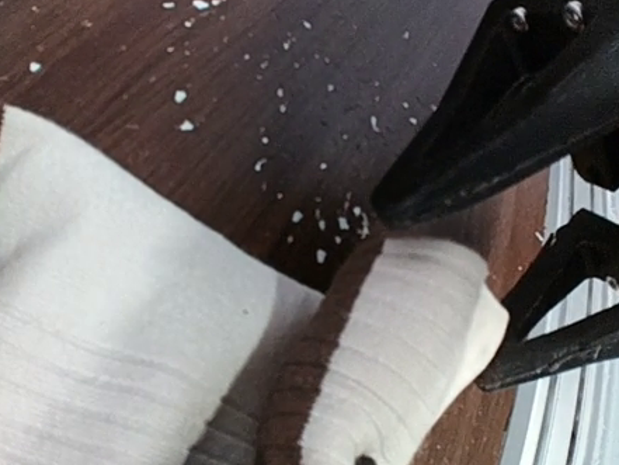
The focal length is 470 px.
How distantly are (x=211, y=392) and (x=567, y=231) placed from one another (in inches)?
4.99

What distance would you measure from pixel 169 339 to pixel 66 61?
0.257 ft

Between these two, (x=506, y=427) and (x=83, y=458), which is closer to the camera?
(x=83, y=458)

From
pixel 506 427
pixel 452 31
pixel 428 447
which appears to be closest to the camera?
pixel 428 447

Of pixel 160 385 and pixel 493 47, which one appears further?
pixel 493 47

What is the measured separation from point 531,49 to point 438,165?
0.048 metres

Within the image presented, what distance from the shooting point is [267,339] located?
0.103 m

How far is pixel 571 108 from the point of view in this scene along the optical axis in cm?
7.7

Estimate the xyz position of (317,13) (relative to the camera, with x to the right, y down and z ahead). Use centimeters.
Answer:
(0.3, -8.7, 17.4)

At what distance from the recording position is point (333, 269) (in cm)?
13.7

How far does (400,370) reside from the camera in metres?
0.092

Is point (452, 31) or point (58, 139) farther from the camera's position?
point (452, 31)

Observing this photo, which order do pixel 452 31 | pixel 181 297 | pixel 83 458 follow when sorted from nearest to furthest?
pixel 83 458
pixel 181 297
pixel 452 31

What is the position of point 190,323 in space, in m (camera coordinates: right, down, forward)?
(-0.024, 0.019, 0.093)

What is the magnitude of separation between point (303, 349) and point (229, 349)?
0.051 ft

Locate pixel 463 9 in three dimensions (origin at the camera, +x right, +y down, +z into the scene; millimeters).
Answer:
(96, -139, 261)

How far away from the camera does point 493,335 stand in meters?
0.115

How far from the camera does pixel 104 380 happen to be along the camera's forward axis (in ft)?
0.260

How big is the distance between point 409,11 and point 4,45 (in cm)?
18.6

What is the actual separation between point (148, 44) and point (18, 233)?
2.85 inches

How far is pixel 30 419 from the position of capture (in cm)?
6.9

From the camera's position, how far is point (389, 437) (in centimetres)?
8.8

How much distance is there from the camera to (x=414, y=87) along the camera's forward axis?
7.66 inches
